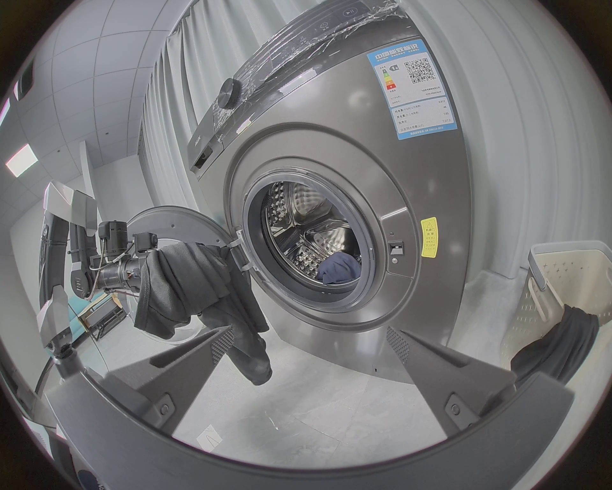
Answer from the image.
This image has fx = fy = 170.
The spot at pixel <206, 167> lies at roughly 367 millimeters from the camera.
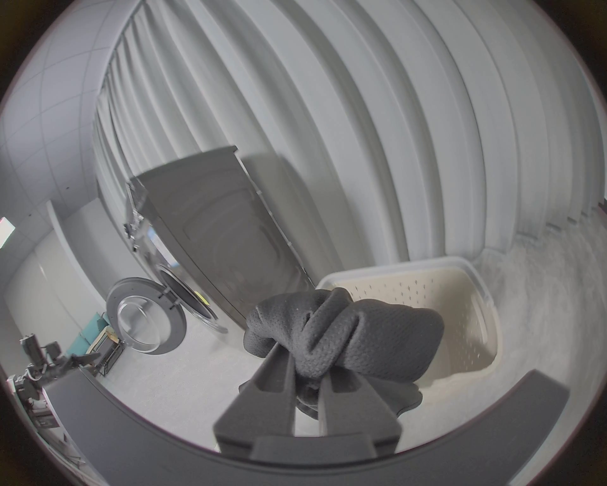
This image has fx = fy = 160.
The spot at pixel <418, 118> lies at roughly 391 millimeters from the camera.
